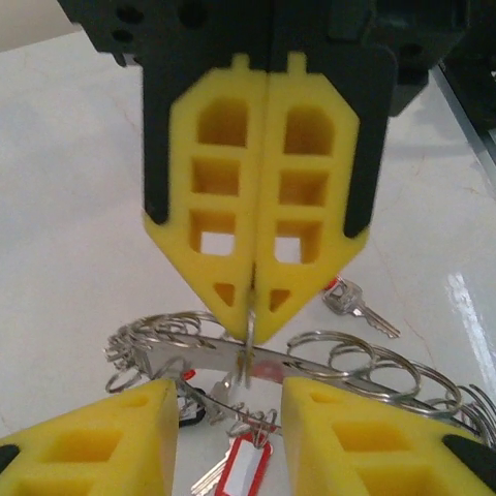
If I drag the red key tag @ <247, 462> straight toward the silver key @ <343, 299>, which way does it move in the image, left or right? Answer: Right
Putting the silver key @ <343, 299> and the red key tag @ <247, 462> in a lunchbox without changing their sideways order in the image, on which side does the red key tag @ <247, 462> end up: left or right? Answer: Left
